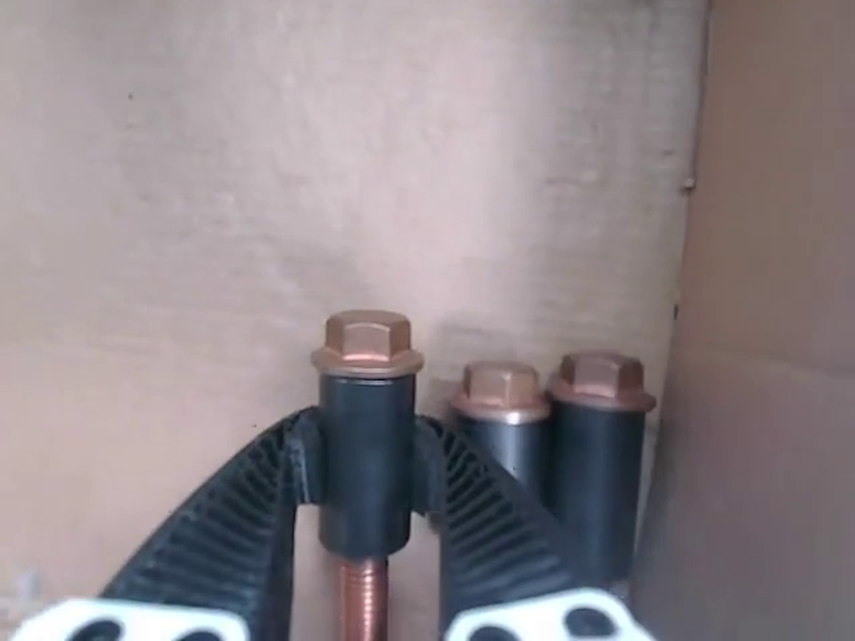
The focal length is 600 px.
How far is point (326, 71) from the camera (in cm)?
14.5
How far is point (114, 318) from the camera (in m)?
0.15
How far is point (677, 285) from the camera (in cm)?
13.7
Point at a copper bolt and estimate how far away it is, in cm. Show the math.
Pixel: (592, 379)
Edge pixels: (600, 408), (607, 351)
Size in the image = √((607 − 600)² + (408 − 351)²) = 57 px
Real size ≈ 1.2 cm
Depth = focal length × real size ÷ size in the image = 600 × 1.2 ÷ 57 = 12.6 cm
